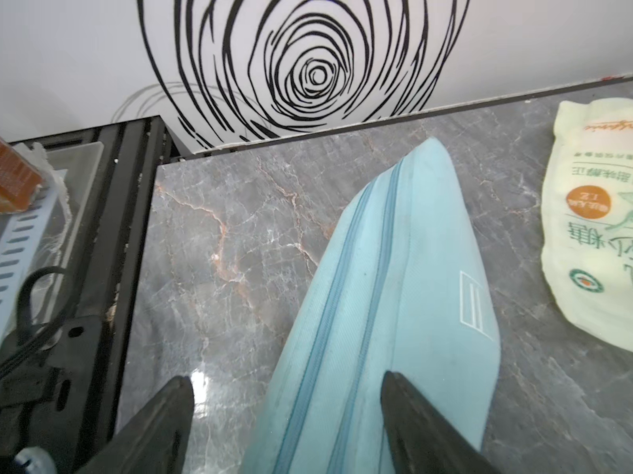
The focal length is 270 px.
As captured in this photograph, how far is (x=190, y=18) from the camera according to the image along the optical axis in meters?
0.23

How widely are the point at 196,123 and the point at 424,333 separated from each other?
31.2 cm

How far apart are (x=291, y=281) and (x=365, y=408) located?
0.334 ft

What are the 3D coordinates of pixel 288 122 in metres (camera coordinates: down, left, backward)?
(-0.132, 0.037, -0.324)

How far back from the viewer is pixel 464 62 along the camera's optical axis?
0.32 metres

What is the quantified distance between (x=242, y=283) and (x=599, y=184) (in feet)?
0.89

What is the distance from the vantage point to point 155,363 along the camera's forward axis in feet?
0.53

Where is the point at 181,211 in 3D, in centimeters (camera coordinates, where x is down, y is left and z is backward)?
(-2.1, 11.9, -22.0)

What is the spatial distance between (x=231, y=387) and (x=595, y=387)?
20.3cm

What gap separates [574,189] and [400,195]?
0.16 meters

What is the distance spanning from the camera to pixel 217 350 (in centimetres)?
16.6

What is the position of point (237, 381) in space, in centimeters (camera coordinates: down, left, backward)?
(8.3, 4.9, -15.8)

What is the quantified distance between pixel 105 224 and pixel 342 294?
0.21 meters

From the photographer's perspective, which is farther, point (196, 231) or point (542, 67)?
point (542, 67)

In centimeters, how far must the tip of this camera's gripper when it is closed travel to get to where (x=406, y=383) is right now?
4.1

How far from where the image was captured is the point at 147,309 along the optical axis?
0.18 metres

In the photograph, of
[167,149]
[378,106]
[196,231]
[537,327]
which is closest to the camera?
[537,327]

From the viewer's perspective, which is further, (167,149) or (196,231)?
(167,149)

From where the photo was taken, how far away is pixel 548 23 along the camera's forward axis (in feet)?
1.02

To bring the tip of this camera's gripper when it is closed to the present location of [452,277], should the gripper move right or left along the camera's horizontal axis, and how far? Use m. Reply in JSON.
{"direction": "right", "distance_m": 0.070}

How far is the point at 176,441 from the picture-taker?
0.08m

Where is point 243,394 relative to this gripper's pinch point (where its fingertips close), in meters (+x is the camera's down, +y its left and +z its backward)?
(0.038, 0.032, -0.060)

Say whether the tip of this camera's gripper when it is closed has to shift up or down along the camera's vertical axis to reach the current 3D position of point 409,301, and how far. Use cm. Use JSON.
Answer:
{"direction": "up", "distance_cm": 2.4}

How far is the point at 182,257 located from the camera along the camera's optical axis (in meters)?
0.20

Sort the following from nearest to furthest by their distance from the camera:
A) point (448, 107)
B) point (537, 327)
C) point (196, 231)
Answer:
point (537, 327)
point (196, 231)
point (448, 107)

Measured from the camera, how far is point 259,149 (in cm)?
25.8

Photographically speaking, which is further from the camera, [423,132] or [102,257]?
[423,132]
